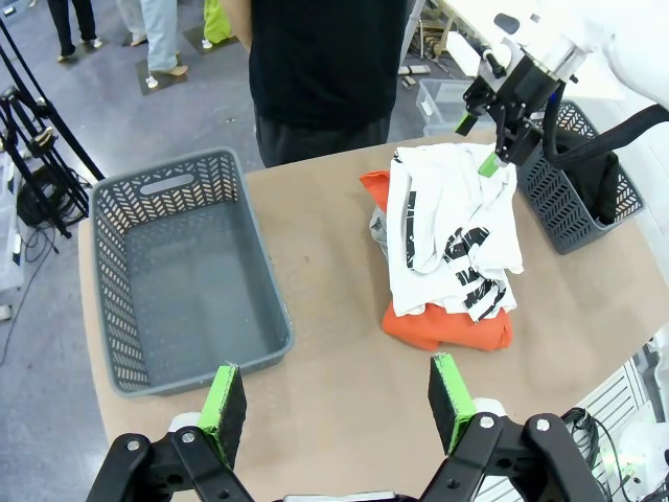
Need depth of point x=147, y=421 from the camera.
17.9 inches
I'd like the distance from the camera to point x=626, y=162.
59.5 inches
Please determine whether point x=557, y=59 is closer to the camera than the empty grey basket near x=178, y=267. (yes/no)
Yes
Measure how far point x=416, y=294 and the empty grey basket near x=178, y=267 are from each other.
14.2 inches
Depth estimate for point x=409, y=86, please.
82.6 inches
checking depth order, point x=355, y=18 or point x=512, y=136 nearer the camera?
Point x=512, y=136
Estimate the true distance between point x=512, y=136 and point x=557, y=59.
4.7 inches
